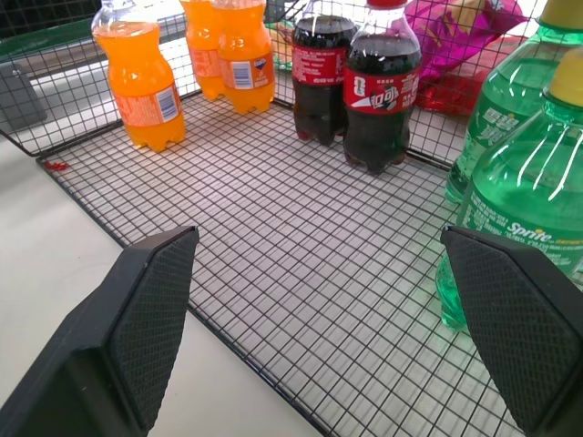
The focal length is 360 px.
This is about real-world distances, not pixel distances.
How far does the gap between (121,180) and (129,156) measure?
4.5 cm

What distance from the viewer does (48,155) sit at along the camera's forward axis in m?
0.388

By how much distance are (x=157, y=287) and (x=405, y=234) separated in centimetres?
25.3

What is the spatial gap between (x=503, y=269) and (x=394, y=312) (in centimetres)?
17.7

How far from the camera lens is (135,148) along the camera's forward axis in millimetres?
398

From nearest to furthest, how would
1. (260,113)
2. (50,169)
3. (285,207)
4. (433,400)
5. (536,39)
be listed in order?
(433,400) → (536,39) → (285,207) → (50,169) → (260,113)

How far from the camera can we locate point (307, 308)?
24.5cm

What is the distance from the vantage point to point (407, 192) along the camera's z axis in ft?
1.092

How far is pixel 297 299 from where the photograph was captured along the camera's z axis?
25.0 cm

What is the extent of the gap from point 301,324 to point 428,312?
86 mm

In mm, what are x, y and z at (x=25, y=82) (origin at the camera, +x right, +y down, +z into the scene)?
(-313, -160, 423)

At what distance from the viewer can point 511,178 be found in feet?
0.516

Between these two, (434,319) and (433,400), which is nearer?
(433,400)

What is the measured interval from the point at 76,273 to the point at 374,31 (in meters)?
0.290

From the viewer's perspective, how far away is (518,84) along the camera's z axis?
9.00 inches

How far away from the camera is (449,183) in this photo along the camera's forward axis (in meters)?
0.305

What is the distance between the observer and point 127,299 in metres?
0.064

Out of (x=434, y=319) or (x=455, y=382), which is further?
(x=434, y=319)

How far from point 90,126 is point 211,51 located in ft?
0.562

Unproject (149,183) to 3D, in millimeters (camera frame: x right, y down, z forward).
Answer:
(-135, -33, 350)

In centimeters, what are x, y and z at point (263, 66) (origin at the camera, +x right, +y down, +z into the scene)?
(-2.8, -17.1, 40.8)

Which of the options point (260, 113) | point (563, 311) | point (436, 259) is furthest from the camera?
point (260, 113)

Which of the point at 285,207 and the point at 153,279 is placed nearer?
the point at 153,279
